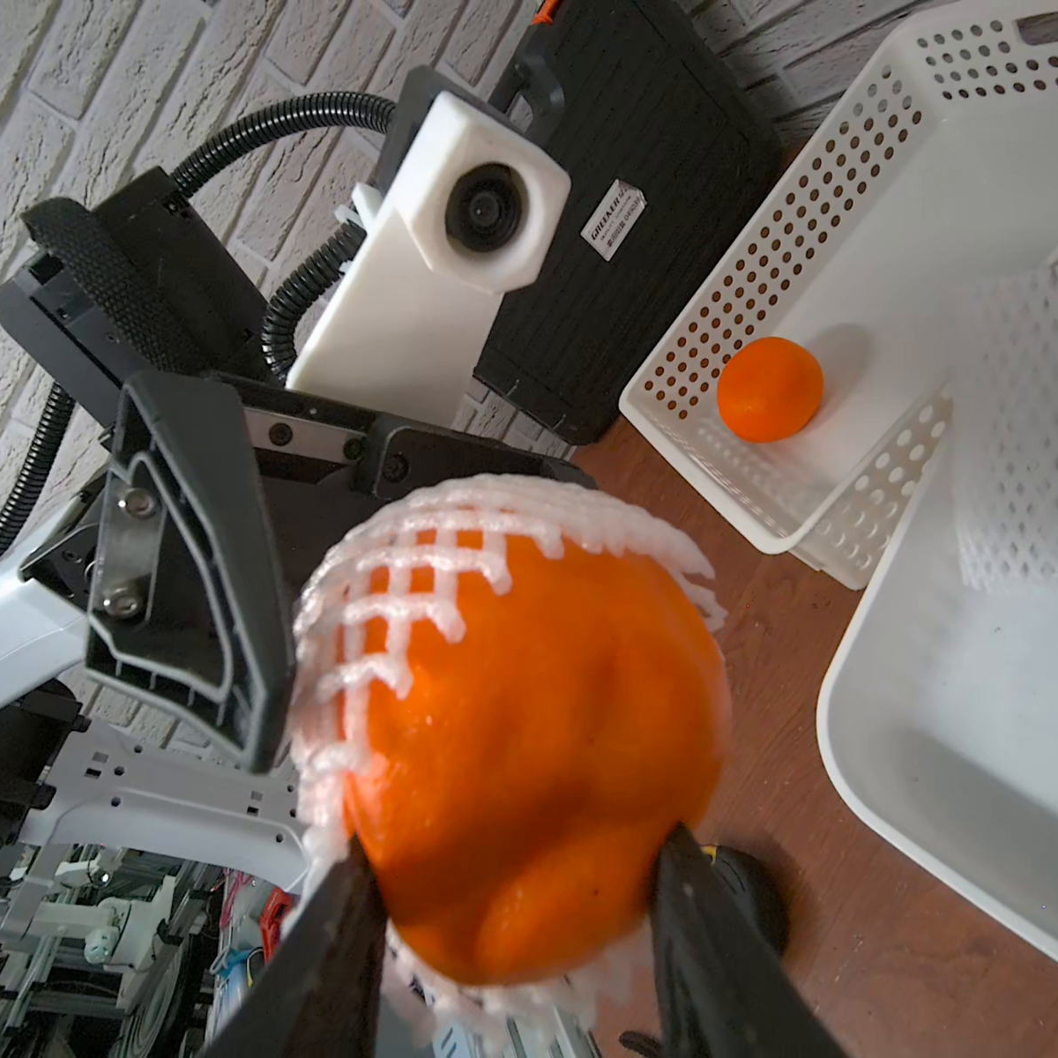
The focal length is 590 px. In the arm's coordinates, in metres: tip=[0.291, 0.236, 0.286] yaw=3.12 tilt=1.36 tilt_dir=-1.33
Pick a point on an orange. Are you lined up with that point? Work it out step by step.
Orange: pixel (530, 732)
Where the gripper would land if it went straight down: (527, 857)
Offset right in the image ≈ 0.017 m
Offset up in the image ≈ 0.009 m
Image right, in the arm's axes = (cos(yaw), sin(yaw)) = (cos(3.12), sin(3.12)) = (-1.000, 0.022)
Image up, in the arm's axes = (-sin(yaw), cos(yaw)) = (-0.022, -1.000)
Move = offset right · image right + offset up · image up = 0.017 · (-1.000, 0.022) + 0.009 · (-0.022, -1.000) = (-0.017, -0.009) m
New position = tip + move = (0.291, 0.236) + (-0.017, -0.009) = (0.274, 0.227) m
Distance to move = √((-0.017)² + (-0.009)²) = 0.019 m
Lined up (within 0.02 m)? 0.019 < 0.02, so yes
